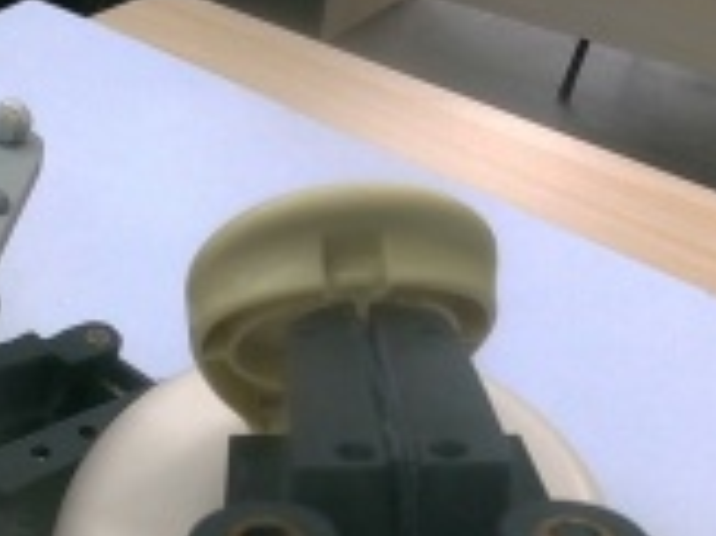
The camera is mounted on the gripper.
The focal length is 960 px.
Any idea how far pixel (397, 292) is from pixel (423, 397)? I need it in metres. Just the number.
Answer: 0.019
What distance separates pixel (599, 423) from the camera? I need it in metres. Just the number.
Answer: 0.301
Tell me the distance from the camera to pixel (423, 397). I need it in metres. Just the number.
Answer: 0.086
Pixel (217, 287) is how far from the camera? I need it in metres. Just the number.
Answer: 0.102
